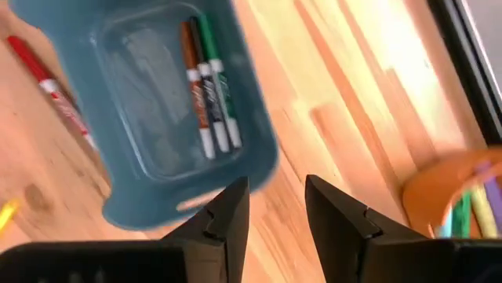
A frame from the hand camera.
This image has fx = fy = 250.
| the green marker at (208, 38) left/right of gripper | Left |
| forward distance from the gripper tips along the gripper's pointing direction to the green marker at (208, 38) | 6.8in |
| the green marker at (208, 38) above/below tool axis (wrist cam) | Up: 2.5in |
